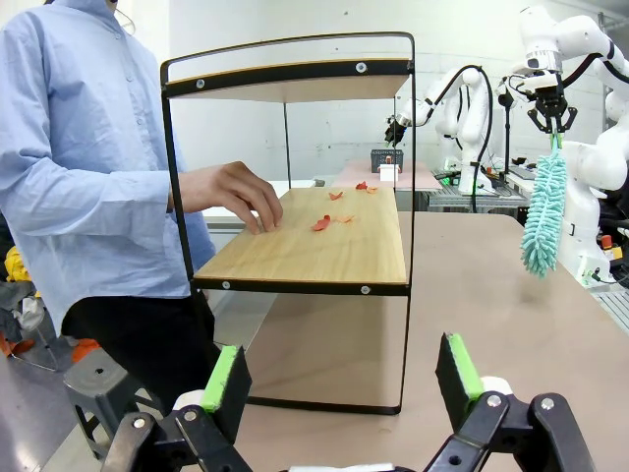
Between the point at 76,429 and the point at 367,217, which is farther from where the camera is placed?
the point at 76,429

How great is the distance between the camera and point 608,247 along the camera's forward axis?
0.858 metres

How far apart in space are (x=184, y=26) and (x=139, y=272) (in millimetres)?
1855

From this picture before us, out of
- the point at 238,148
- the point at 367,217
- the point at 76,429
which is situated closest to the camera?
the point at 367,217

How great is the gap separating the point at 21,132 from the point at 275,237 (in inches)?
14.44

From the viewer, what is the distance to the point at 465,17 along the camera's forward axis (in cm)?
284.3

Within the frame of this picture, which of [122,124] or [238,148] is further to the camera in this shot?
[238,148]

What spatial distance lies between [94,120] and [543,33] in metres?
0.913

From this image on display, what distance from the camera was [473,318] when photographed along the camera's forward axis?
0.513 m

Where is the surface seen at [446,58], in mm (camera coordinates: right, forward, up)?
(1305, 3035, 1809)

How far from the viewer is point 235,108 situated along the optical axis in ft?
8.522

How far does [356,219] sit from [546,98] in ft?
1.904

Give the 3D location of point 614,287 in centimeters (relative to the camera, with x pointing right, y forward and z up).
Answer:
(85.2, 74.7, -13.0)

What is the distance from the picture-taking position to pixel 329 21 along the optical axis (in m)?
3.081

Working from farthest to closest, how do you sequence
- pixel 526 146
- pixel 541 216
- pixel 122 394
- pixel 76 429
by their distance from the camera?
pixel 526 146, pixel 76 429, pixel 122 394, pixel 541 216

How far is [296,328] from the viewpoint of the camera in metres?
0.523

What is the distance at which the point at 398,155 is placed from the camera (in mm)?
2179

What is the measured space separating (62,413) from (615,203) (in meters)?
3.586

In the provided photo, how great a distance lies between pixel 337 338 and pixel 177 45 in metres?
1.926

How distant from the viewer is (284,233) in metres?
0.433

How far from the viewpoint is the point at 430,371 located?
0.409 m

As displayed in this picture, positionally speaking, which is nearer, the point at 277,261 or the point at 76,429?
the point at 277,261

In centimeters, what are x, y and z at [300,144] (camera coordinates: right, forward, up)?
(-14.9, 357.1, 100.3)
